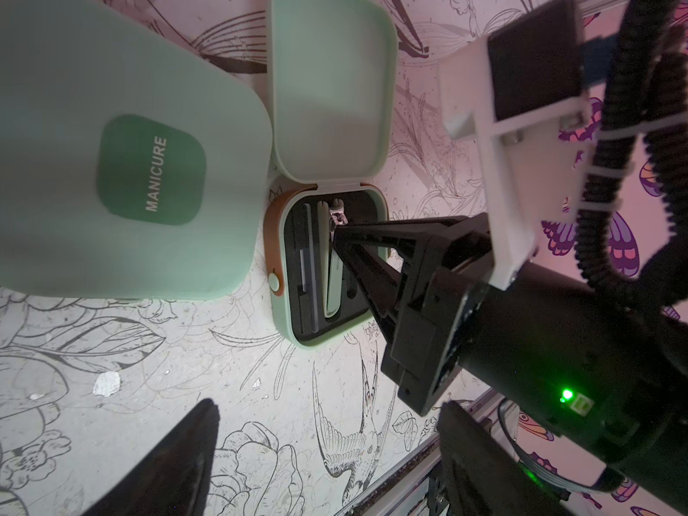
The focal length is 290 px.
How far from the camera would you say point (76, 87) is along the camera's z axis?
0.333 feet

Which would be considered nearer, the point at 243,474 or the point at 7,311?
the point at 7,311

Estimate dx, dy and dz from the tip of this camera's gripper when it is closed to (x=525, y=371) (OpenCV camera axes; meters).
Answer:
(0.074, -0.008, 0.020)

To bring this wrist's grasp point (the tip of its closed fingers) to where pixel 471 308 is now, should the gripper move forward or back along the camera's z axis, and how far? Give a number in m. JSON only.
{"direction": "forward", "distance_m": 0.021}

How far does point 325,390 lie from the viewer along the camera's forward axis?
25.2 centimetres

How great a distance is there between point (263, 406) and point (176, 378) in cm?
7.0

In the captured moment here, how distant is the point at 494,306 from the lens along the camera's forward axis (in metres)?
0.125

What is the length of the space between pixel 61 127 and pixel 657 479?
0.750ft

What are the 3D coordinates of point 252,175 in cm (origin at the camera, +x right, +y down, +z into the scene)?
(-5.0, -4.2, 15.4)

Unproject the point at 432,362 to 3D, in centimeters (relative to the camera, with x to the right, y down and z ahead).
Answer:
(3.5, 3.9, 11.8)

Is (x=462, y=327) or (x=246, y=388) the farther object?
(x=246, y=388)

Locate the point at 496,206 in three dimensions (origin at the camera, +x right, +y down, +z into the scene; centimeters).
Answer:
(5.9, -1.9, 11.6)

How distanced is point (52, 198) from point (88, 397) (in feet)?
0.314

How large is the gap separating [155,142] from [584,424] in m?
0.194

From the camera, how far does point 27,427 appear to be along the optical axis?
0.410ft

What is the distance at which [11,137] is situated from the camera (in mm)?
93

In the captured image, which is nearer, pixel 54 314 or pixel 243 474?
pixel 54 314

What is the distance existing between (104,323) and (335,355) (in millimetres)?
168

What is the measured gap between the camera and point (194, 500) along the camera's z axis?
0.079 metres

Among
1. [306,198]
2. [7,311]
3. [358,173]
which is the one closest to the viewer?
[7,311]

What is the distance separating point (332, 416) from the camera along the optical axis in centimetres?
26.3

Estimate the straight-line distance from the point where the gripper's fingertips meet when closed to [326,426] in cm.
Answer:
18.7

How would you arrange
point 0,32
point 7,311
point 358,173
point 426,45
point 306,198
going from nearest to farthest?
point 0,32, point 7,311, point 306,198, point 358,173, point 426,45

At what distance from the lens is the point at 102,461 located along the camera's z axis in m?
0.147

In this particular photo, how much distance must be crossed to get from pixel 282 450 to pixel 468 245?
204 mm

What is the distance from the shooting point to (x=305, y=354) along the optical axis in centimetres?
23.2

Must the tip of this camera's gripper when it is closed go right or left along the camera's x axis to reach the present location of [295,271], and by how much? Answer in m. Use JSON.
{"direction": "left", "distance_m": 0.029}
